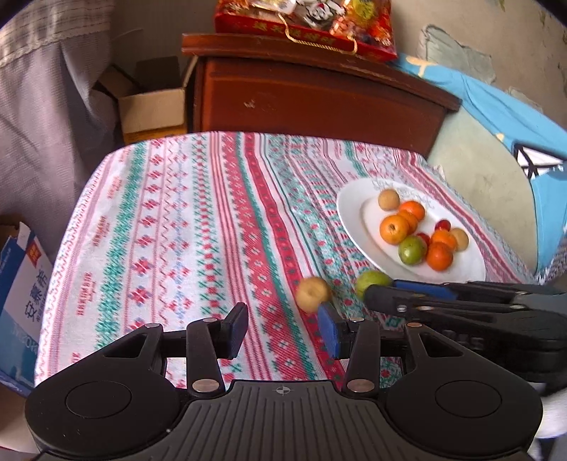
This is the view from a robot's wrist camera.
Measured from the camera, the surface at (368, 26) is 0.410 meters away.
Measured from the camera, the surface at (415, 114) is 0.397 meters away.
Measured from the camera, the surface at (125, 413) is 0.043 meters away.
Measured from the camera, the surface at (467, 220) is 0.346 meters away.
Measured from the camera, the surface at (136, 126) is 0.391 meters away.
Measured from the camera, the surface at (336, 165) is 0.373 meters away.
